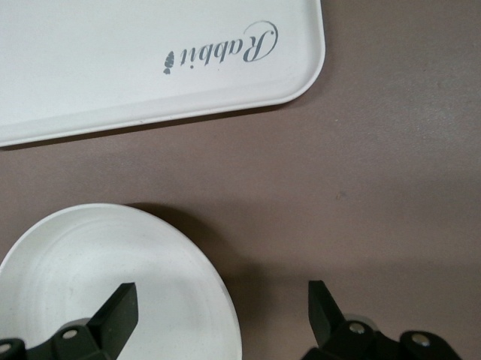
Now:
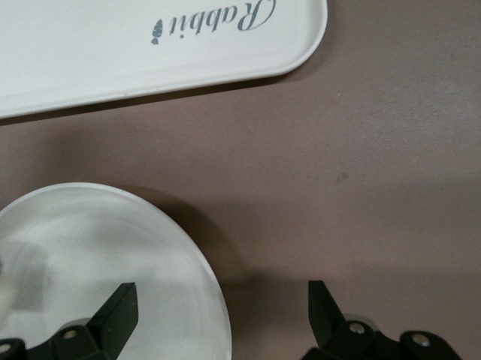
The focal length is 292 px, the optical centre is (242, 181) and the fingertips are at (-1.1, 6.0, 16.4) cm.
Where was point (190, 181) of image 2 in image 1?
[199, 196]
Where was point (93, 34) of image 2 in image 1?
[110, 64]
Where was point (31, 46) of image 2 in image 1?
[53, 75]
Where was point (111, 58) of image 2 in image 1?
[127, 86]
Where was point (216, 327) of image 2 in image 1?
[222, 319]
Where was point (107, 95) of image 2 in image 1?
[123, 122]
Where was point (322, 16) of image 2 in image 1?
[320, 49]
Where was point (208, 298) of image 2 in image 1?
[213, 293]
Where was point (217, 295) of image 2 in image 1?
[222, 291]
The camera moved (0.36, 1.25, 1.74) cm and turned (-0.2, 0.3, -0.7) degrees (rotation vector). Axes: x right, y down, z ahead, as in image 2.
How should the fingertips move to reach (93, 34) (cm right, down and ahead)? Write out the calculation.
In image 1: (110, 64)
Lens distortion: small
Corrected for the turn = (110, 64) rotated by (0.2, -0.3, 0.7) degrees = (109, 61)
Shift in y = 61 - 34 = 27 px
Pixels from centre = 61 - 181 = -120 px
Depth = (focal length * move down - pixels from centre * move ahead) / shift = (292 * 1.25 - (-120) * 1.74) / 27 = (365 - (-208.8)) / 27 = 573.8 / 27 = 21.3 cm
Right of the camera: about -11.0 cm
Down from the camera: about -10.9 cm
From the fingertips = (right, down, depth) - fingertips = (-11.0, -10.9, 21.3) - (-1.1, 6.0, 16.4) = (-9.9, -16.9, 4.9) cm
Would closing now pinch that exact spot? no
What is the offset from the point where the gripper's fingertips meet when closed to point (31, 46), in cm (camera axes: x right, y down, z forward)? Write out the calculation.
In image 1: (53, 75)
Lens distortion: small
Corrected for the turn = (53, 75) rotated by (0.2, -0.3, 0.7) degrees = (52, 71)
Shift in y = 71 - 46 = 25 px
Pixels from centre = 71 - 181 = -110 px
Depth = (focal length * move down - pixels from centre * move ahead) / shift = (292 * 1.25 - (-110) * 1.74) / 25 = (365 - (-191.4)) / 25 = 556.4 / 25 = 22.3 cm
Right of the camera: about -16.4 cm
Down from the camera: about -10.4 cm
From the fingertips = (right, down, depth) - fingertips = (-16.4, -10.4, 22.3) - (-1.1, 6.0, 16.4) = (-15.3, -16.4, 5.9) cm
Would closing now pinch that exact spot? no
